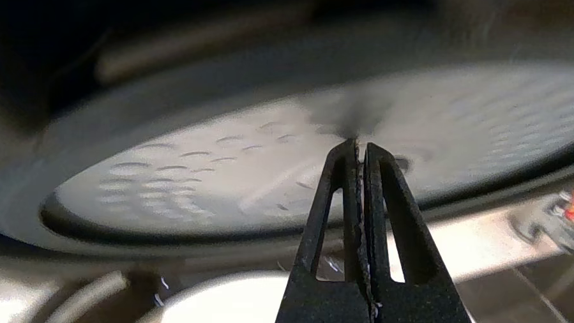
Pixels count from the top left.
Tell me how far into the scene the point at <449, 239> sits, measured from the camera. ~63.5 cm.
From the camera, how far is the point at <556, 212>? ~68.2 cm.
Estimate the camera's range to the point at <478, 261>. ~60.5 cm.
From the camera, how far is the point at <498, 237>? ~66.9 cm.
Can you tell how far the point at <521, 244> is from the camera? ~66.7 cm.
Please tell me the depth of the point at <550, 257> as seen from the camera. ~67.5 cm.
